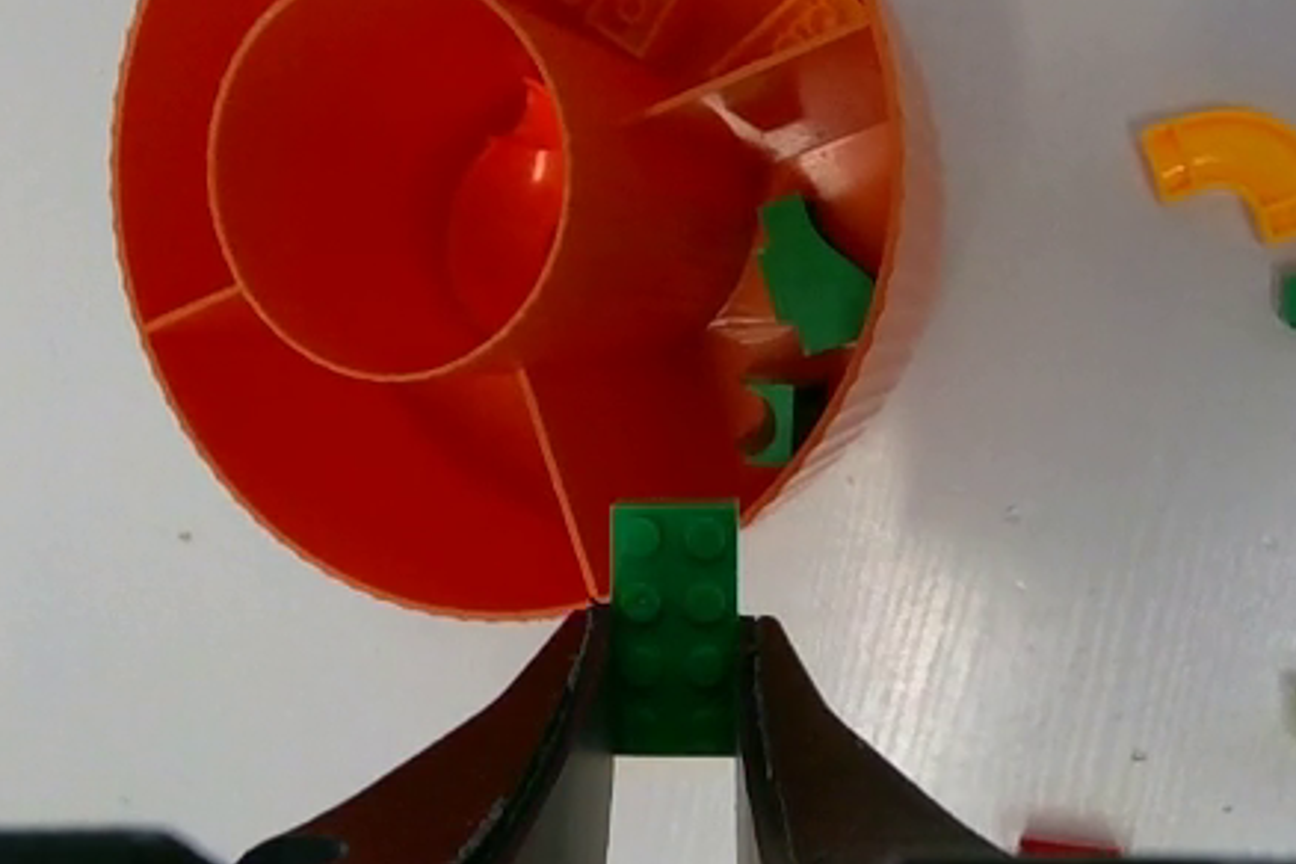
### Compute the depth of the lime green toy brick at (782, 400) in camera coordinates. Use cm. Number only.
22.2

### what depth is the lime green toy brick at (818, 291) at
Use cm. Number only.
23.0

